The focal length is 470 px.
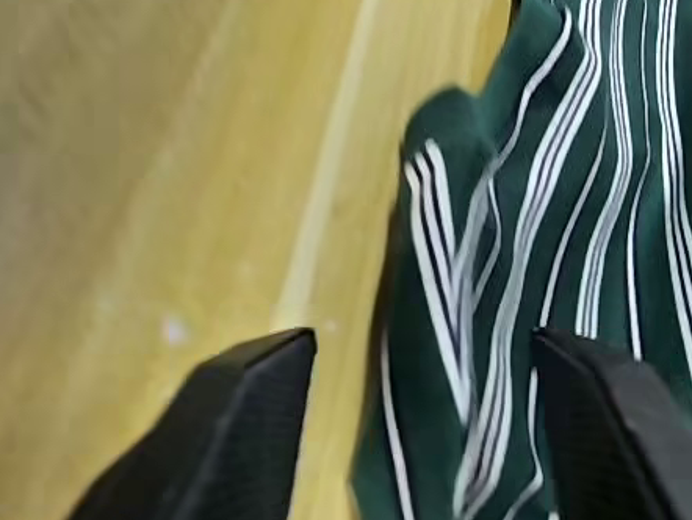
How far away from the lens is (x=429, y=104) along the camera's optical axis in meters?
0.187

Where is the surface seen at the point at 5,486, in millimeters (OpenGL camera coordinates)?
(-70, -47, -99)

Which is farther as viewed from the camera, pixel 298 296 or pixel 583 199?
pixel 583 199

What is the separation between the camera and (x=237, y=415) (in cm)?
6.3

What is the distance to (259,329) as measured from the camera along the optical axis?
13.0cm

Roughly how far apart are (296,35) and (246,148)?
47mm

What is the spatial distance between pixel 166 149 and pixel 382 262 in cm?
7.1

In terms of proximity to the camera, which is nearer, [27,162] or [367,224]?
[27,162]

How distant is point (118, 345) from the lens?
114mm

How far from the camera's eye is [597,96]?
23.2 centimetres

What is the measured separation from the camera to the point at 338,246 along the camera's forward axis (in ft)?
0.496

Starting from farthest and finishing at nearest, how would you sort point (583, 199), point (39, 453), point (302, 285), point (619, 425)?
point (583, 199) → point (302, 285) → point (39, 453) → point (619, 425)

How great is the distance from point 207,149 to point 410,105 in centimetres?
8.3

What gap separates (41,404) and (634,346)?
20.5 centimetres

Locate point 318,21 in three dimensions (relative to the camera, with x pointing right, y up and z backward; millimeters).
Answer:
(-9, 80, -170)

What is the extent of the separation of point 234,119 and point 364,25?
7.1 centimetres

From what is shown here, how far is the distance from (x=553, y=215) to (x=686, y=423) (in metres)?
0.148

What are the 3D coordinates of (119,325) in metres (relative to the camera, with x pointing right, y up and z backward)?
(-0.053, -0.016, -0.115)

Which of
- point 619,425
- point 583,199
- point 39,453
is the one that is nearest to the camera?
point 619,425

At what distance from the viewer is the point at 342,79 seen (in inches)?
6.66

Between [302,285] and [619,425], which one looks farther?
[302,285]

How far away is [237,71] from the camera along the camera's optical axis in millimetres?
147

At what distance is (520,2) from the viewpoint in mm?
236
